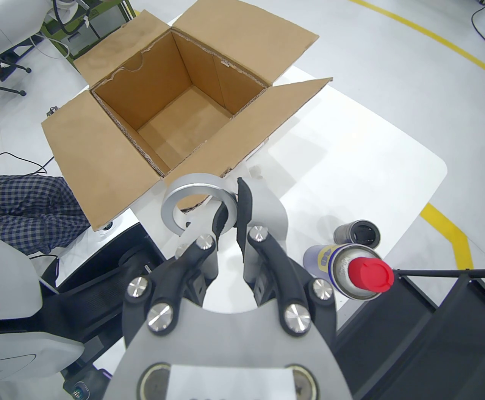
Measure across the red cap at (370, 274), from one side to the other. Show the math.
Physical span ≈ 3.2 cm
Edges: (366, 290), (375, 258)
Span in pixels = √((375 − 366)² + (290 − 258)²) = 33 px
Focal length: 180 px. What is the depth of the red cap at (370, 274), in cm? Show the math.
Distance from the camera = focal length × physical span / span in pixels = 180 × 3.2 / 33 = 17.5 cm
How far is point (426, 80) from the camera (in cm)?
120.8
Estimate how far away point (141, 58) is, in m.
0.395
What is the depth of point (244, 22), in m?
0.331
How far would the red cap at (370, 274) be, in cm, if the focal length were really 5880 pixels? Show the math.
Distance from the camera = focal length × physical span / span in pixels = 5880 × 3.2 / 33 = 570.2 cm
